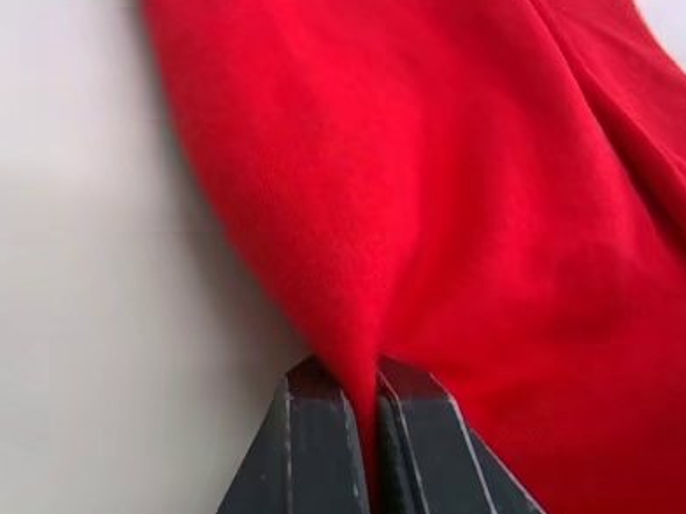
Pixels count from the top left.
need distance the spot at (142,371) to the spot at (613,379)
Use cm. 6.9
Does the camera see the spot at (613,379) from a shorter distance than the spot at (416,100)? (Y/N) Y.
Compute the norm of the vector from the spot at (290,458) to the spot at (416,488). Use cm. 1.2
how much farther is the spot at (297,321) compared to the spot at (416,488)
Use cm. 2.3
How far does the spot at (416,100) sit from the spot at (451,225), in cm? 3.1
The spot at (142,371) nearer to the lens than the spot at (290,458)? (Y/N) N.
